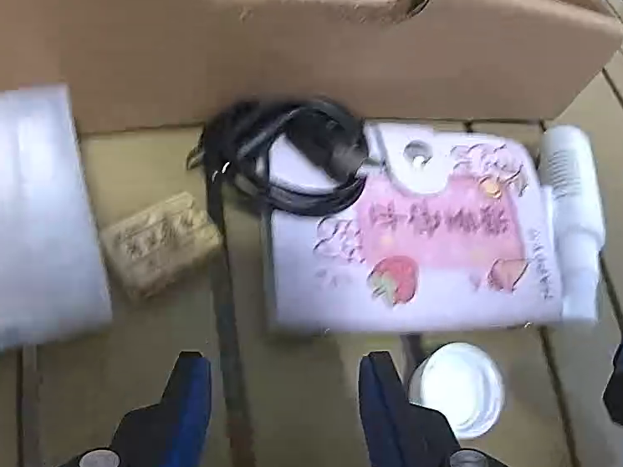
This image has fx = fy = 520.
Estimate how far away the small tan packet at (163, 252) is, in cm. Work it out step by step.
True size ≈ 2.4 cm
Opposite edges: (142, 209), (178, 282)
Apparent size = √((178 − 142)² + (282 − 209)²) = 81 px
Depth = focal length × true size / apparent size = 520 × 2.4 / 81 = 15.4 cm
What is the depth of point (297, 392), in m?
0.14
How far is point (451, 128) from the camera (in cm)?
21.5
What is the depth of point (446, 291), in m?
0.15
